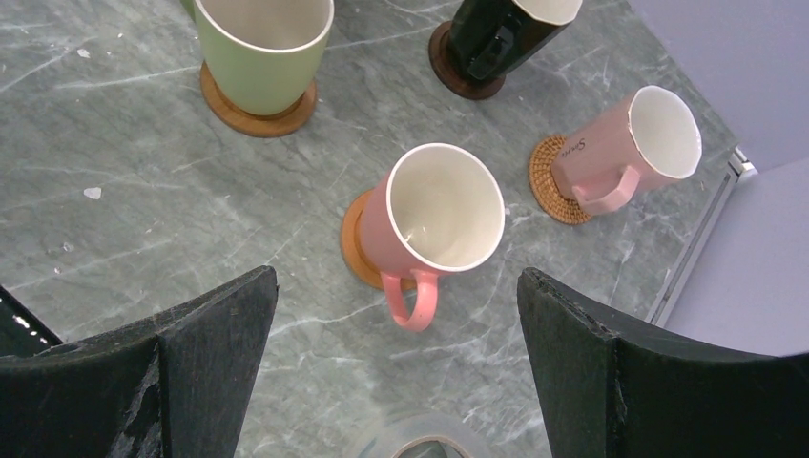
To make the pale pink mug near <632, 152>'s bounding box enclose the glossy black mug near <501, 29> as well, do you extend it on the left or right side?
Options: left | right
left
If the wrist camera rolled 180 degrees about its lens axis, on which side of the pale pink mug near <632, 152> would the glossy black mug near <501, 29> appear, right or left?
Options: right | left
right
